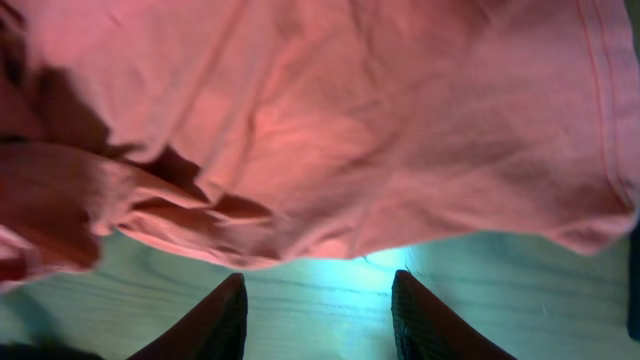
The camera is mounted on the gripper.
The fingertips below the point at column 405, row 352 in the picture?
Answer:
No
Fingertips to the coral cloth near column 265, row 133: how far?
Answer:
About 16.5 centimetres
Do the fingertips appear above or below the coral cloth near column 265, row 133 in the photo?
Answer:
Below
